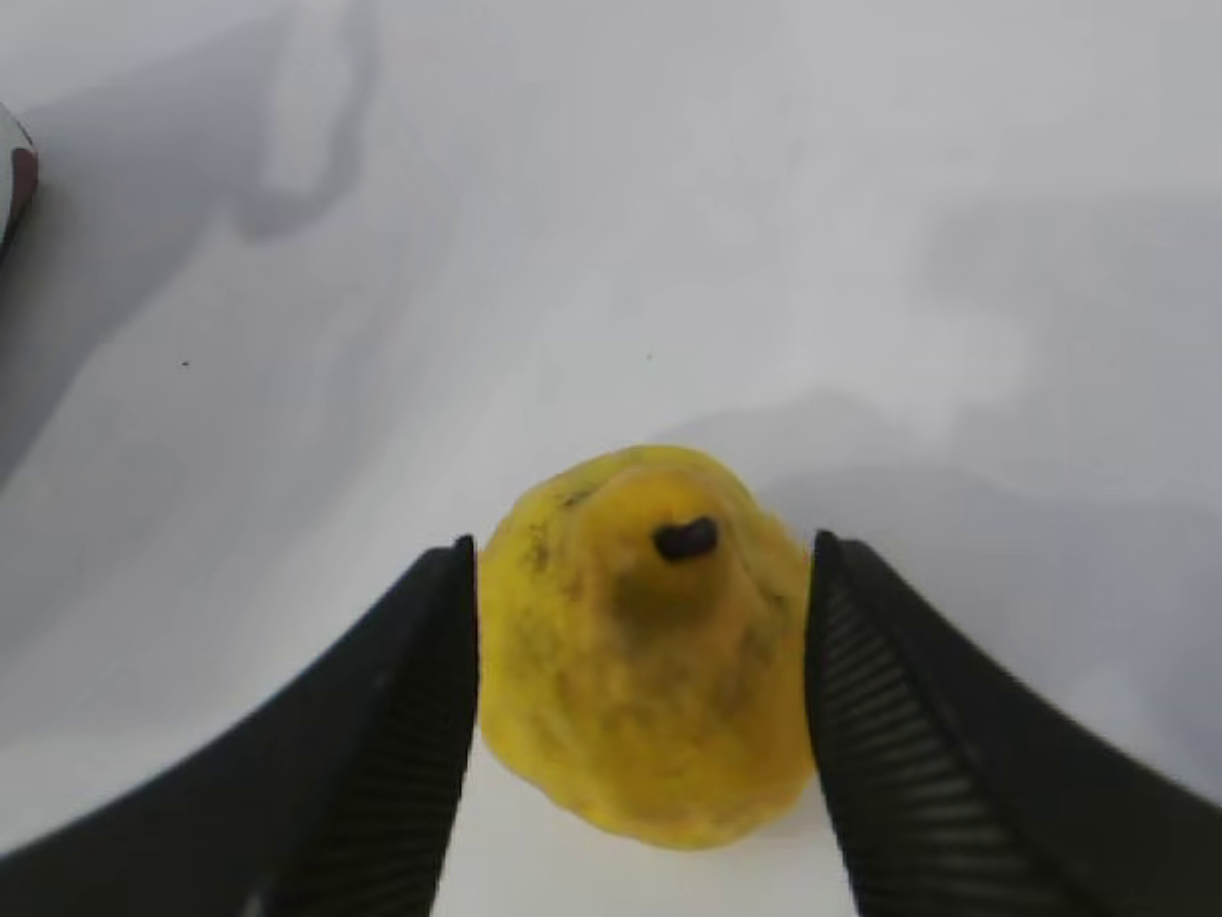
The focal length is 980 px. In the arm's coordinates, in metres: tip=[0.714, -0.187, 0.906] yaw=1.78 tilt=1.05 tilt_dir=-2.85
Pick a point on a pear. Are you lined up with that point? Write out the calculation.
Pear: at (647, 657)
Spot straight below the gripper: (667, 700)
Gap right in the image ≈ -0.002 m
Gap up in the image ≈ 0.005 m
Image right, in the arm's axes = (cos(yaw), sin(yaw)) = (cos(1.78), sin(1.78)) = (-0.208, 0.978)
Image up, in the arm's axes = (-sin(yaw), cos(yaw)) = (-0.978, -0.208)
Move = gap right * image right + gap up * image up = -0.002 * (-0.208, 0.978) + 0.005 * (-0.978, -0.208) = (-0.004, -0.003) m
Target = tip + move = (0.714, -0.187) + (-0.004, -0.003) = (0.710, -0.190) m
Distance to move = sqrt((-0.004)^2 + (-0.003)^2) = 0.005 m
Lined up (within 0.02 m)? 0.005 < 0.02, so yes
